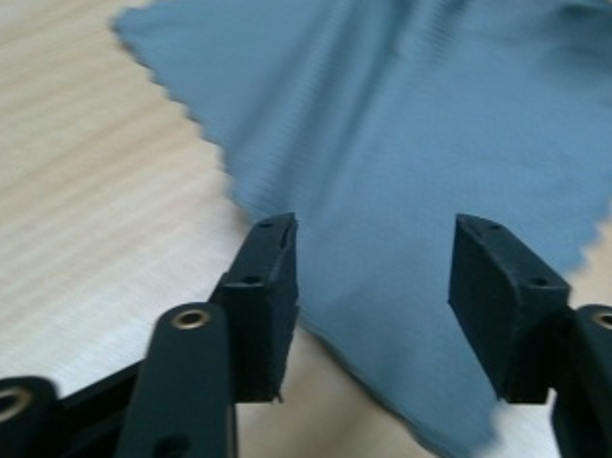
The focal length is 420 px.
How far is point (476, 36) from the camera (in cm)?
20.5
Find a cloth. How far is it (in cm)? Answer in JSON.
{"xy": [427, 137], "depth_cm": 16.8}
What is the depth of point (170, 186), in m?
0.150
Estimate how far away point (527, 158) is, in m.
0.166
